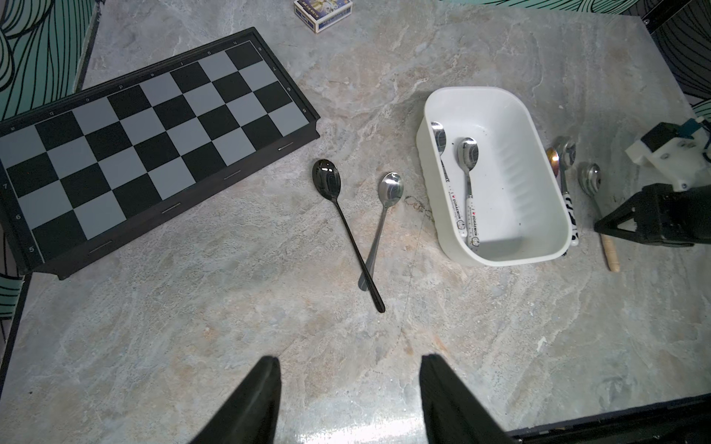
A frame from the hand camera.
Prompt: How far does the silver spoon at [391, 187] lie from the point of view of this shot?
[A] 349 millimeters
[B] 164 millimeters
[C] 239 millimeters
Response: [A] 349 millimeters

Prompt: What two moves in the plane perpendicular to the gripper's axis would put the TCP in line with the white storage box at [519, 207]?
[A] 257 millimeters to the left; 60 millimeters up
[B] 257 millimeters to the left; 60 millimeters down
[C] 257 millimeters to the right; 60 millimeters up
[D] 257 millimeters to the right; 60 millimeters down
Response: [D] 257 millimeters to the right; 60 millimeters down

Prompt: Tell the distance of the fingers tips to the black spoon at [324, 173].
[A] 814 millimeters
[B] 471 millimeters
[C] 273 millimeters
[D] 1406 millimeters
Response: [C] 273 millimeters

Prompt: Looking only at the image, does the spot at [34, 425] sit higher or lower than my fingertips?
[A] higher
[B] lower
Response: [B] lower

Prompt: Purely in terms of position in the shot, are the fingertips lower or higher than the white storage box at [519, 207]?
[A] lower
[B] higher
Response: [A] lower

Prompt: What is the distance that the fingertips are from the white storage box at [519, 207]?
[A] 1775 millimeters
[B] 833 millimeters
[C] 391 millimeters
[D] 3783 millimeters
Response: [C] 391 millimeters

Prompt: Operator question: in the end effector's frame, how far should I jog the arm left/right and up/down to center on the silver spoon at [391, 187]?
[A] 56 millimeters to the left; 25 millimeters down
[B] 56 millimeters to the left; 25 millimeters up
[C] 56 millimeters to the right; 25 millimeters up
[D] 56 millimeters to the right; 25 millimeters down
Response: [D] 56 millimeters to the right; 25 millimeters down

